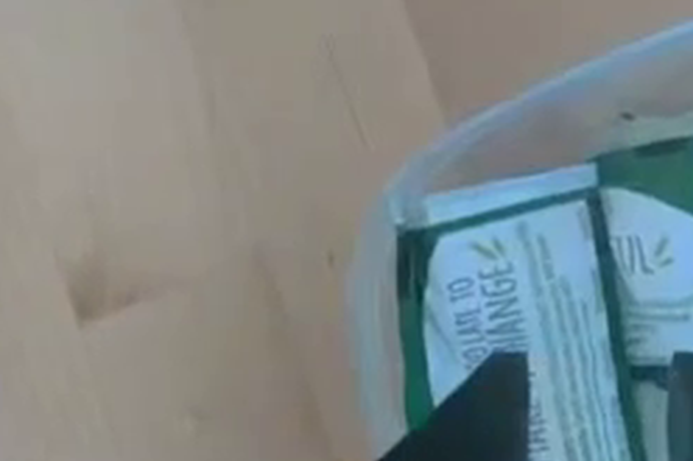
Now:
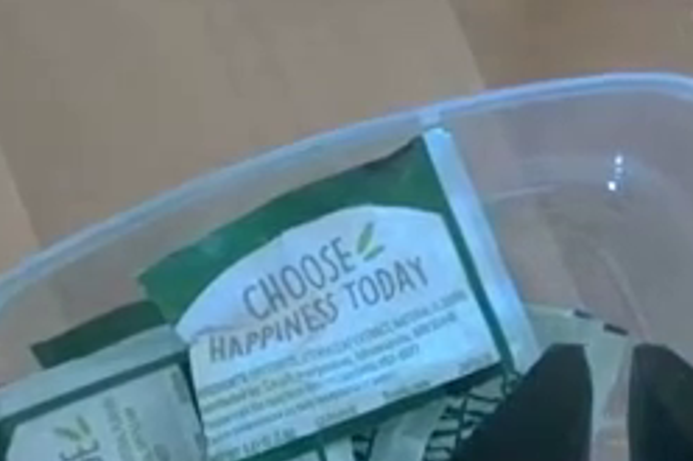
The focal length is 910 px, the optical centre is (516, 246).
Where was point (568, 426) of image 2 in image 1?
on the gripper
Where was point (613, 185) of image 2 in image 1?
out of view
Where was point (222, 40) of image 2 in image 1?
out of view
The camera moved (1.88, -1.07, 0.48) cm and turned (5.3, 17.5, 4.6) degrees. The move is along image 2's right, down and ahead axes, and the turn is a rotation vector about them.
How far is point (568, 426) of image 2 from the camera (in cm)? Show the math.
Match in image 1: it moves with the camera, so can't triangulate
Depth by eye ≈ 7.9 cm
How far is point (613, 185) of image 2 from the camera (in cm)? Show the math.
Match in image 1: out of view, so can't triangulate
Depth by eye ≈ 19.0 cm
